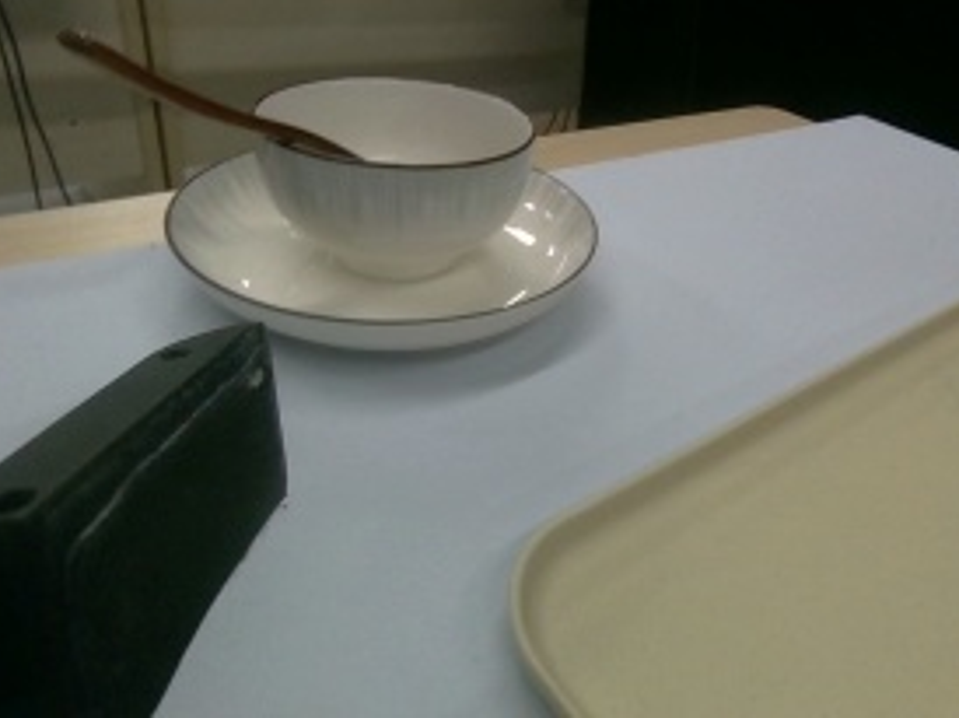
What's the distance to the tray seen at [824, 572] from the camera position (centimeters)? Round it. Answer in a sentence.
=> In this image, the depth of the tray seen at [824, 572] is roughly 22 cm.
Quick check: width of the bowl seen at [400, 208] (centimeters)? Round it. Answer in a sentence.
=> To fit around the bowl seen at [400, 208], the fingers should spread 10 cm.
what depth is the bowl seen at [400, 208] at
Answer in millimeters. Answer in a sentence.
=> From the viewpoint of this photo, the bowl seen at [400, 208] is 277 mm away.
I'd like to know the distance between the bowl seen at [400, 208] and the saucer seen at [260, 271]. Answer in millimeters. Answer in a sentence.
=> As the crow flies, the bowl seen at [400, 208] to the saucer seen at [260, 271] is 81 mm.
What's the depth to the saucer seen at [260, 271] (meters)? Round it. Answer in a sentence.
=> Measured from the camera, the saucer seen at [260, 271] is 0.32 m away.
